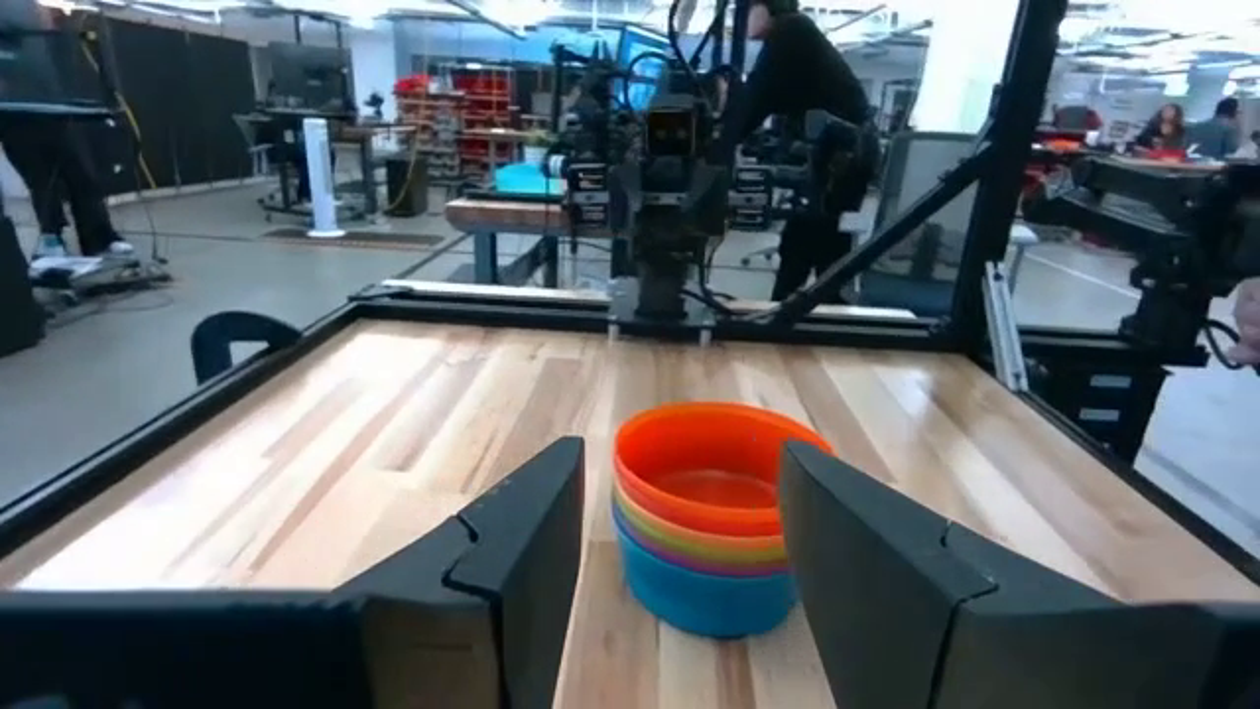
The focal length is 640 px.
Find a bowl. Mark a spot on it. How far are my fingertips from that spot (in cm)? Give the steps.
Where the fingertips would meet: pixel (693, 471), depth ≈ 11.0 cm
Bowl: pixel (719, 607), depth ≈ 30.6 cm
Ahead = object depth - fingertip depth = 30.6 - 11.0 = 19.6 cm
Right of the fingertips ≈ 3.1 cm
Down from the fingertips ≈ 10.0 cm
Distance = √(ahead² + right² + down²) = √(19.6² + 3.1² + 10.0²) = 22.2 cm
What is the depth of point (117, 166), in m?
3.579
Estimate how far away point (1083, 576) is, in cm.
38.3
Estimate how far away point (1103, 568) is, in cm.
39.2
